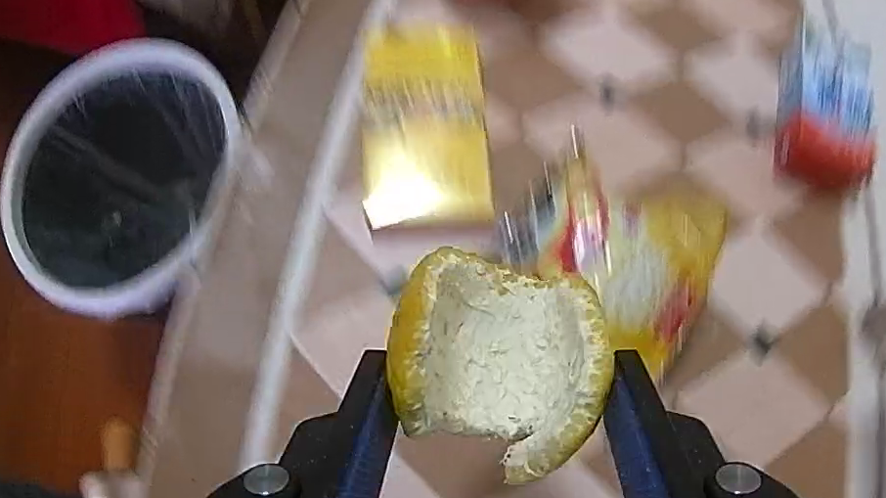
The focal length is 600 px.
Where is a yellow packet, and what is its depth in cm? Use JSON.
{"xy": [424, 122], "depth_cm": 27.9}
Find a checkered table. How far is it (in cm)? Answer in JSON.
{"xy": [688, 4], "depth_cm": 34.8}
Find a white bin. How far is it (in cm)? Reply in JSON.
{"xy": [122, 179], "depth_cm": 56.9}
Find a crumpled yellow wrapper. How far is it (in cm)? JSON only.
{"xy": [642, 258], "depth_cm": 22.3}
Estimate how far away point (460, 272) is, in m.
0.129
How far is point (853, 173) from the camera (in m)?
0.276
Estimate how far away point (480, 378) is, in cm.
11.8
